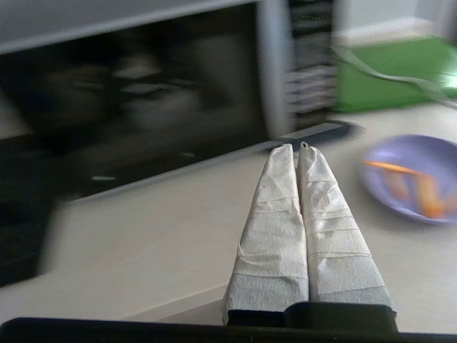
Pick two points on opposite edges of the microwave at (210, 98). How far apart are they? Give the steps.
Actual size ≈ 49.4 cm
Edge pixels: (2, 98), (334, 98)
Size in the image = 334 - 2 = 332 px
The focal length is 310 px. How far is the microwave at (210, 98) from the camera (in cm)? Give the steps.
Depth = focal length · actual size / size in the image = 310 · 49.4 / 332 = 46.1 cm
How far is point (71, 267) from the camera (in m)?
0.46
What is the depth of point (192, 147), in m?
0.53
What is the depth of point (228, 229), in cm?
46.9
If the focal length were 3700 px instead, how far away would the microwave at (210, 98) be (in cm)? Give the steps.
Depth = focal length · actual size / size in the image = 3700 · 49.4 / 332 = 550.5 cm
